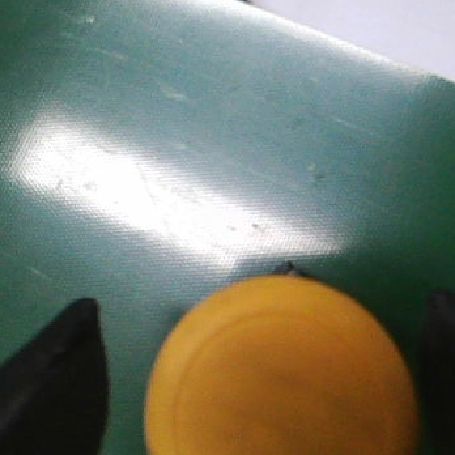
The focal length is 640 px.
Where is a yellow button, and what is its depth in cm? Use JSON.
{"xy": [283, 394], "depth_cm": 10.6}
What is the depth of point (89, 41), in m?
0.18
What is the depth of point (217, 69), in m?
0.18
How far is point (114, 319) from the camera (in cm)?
16.6
